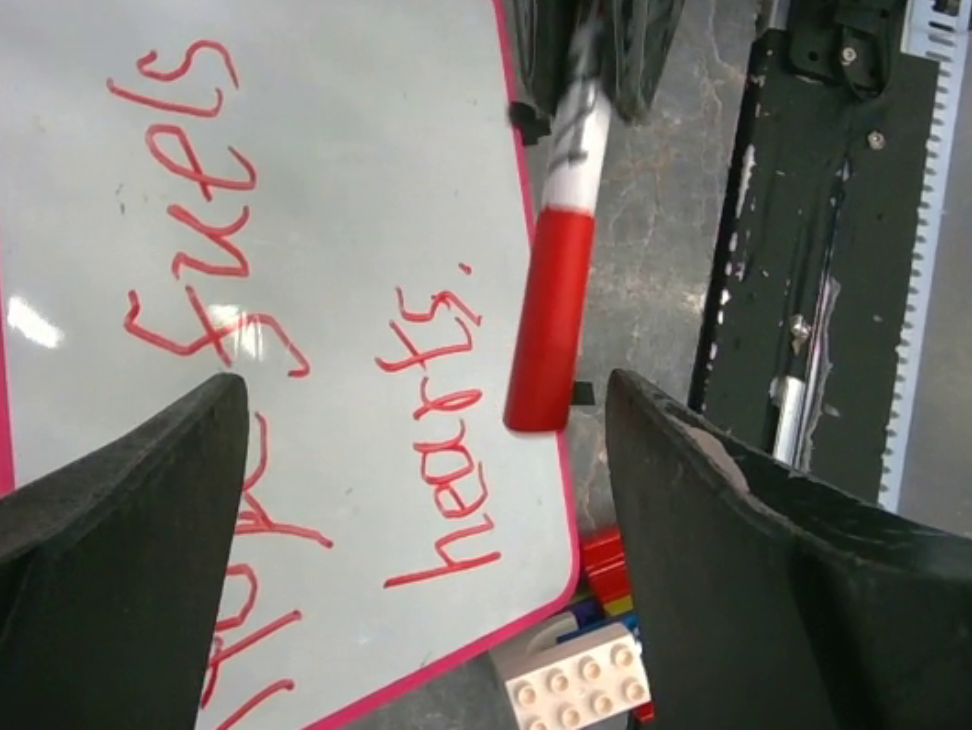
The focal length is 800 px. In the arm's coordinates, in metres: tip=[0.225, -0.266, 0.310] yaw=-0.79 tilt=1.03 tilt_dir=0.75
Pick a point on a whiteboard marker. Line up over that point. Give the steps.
Whiteboard marker: at (580, 129)
Going straight down, the gripper lands at: (406, 402)
Gap right in the picture ~ 0.028 m
Gap up in the picture ~ 0.047 m
Picture right, in the arm's axes = (cos(yaw), sin(yaw)) = (cos(-0.79), sin(-0.79)) = (0.704, -0.710)
Picture up, in the arm's axes = (-sin(yaw), cos(yaw)) = (0.710, 0.704)
Move = gap right * picture right + gap up * picture up = 0.028 * (0.704, -0.710) + 0.047 * (0.710, 0.704) = (0.053, 0.013) m
Target = tip + move = (0.225, -0.266) + (0.053, 0.013) = (0.278, -0.253) m
Distance to move = sqrt(0.053**2 + 0.013**2) = 0.055 m
Lined up before the move (within 0.02 m)? 0.055 >= 0.02, so no
